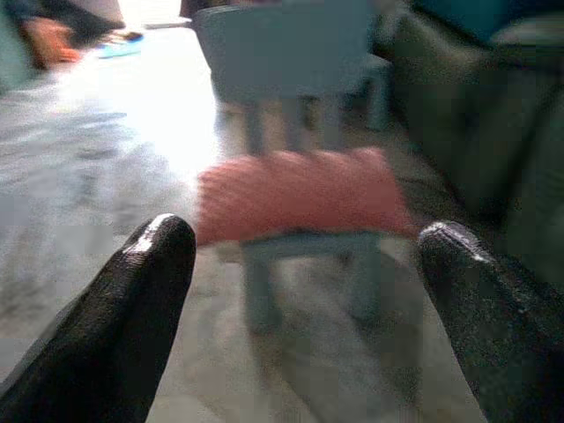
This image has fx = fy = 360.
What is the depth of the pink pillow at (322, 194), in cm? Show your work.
True size ≈ 40.5 cm
Endpoints: (200, 200), (398, 191)
Apparent size = √((398 − 200)² + (200 − 191)²) = 198 px
Distance from the camera = focal length × true size / apparent size = 360 × 40.5 / 198 = 73.6 cm
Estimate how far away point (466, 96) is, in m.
0.974
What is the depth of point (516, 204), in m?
0.877
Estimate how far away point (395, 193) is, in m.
0.723
